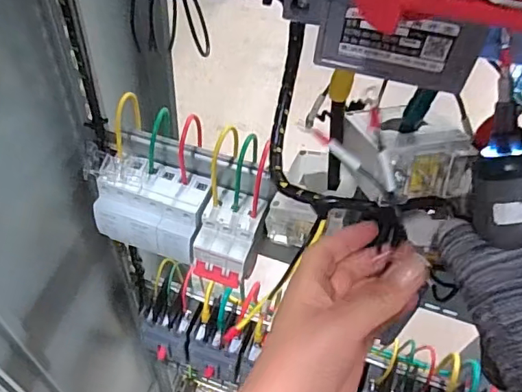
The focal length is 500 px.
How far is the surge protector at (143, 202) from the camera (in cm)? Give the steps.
Opposite edges: (96, 177), (204, 210)
Real size ≈ 11.7 cm
Size in the image = √((204 - 96)² + (210 - 177)²) = 113 px
Distance from the camera = focal length · real size / size in the image = 500 · 11.7 / 113 = 51.8 cm
